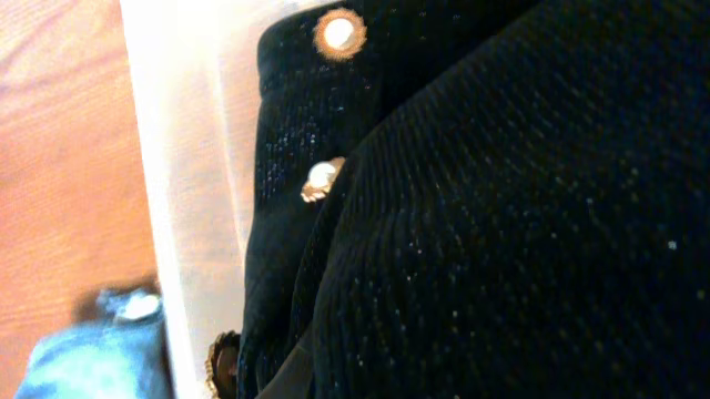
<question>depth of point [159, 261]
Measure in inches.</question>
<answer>12.2</answer>
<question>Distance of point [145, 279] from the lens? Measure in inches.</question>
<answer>12.4</answer>
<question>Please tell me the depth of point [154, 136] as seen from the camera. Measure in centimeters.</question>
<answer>30.6</answer>
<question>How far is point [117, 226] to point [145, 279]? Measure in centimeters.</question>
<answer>5.7</answer>
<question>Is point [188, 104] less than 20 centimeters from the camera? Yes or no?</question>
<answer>No</answer>
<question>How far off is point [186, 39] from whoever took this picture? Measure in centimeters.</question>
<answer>29.4</answer>
